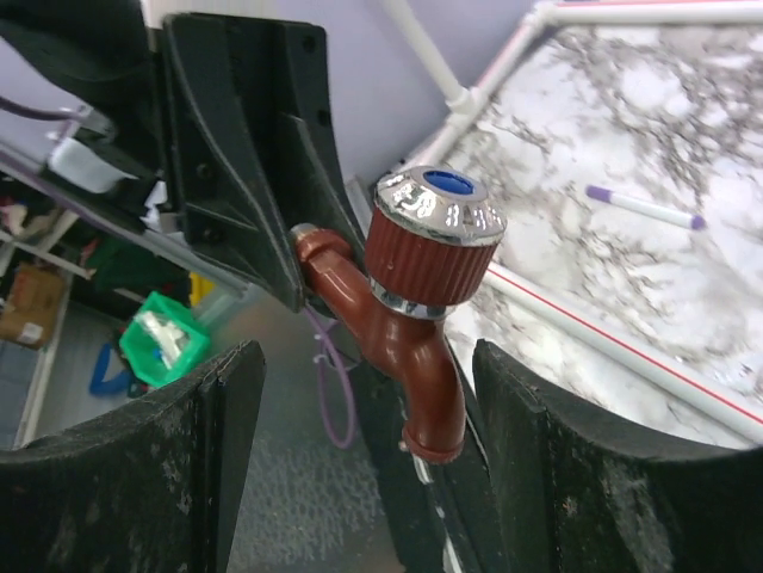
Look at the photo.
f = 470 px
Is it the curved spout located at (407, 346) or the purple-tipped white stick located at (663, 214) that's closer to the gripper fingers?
The curved spout

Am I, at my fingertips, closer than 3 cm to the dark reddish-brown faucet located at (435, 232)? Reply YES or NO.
NO

